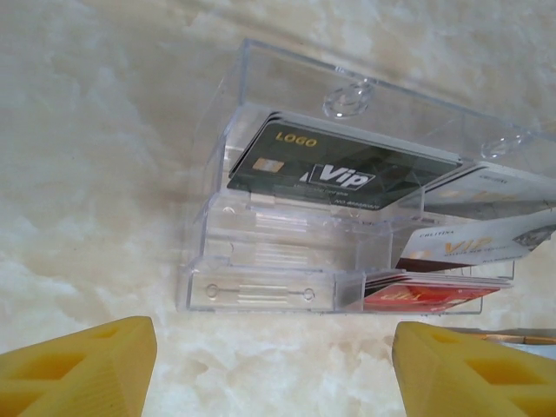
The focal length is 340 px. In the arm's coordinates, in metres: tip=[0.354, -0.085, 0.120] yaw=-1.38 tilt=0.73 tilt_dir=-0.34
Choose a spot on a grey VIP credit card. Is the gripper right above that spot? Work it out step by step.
Grey VIP credit card: pixel (294, 160)
Where the gripper would land: (194, 300)
Offset right in the picture: about 0.021 m
Offset up in the picture: about 0.061 m
Picture right, in the arm's axes = (cos(yaw), sin(yaw)) = (cos(-1.38), sin(-1.38)) = (0.190, -0.982)
Picture up, in the arm's axes = (-sin(yaw), cos(yaw)) = (0.982, 0.190)
Move = offset right * picture right + offset up * picture up = 0.021 * (0.190, -0.982) + 0.061 * (0.982, 0.190) = (0.064, -0.009) m
Target = tip + move = (0.354, -0.085) + (0.064, -0.009) = (0.418, -0.094) m
Distance to move = sqrt(0.064^2 + (-0.009)^2) = 0.065 m
Lined up (within 0.02 m)? 0.065 >= 0.02, so no
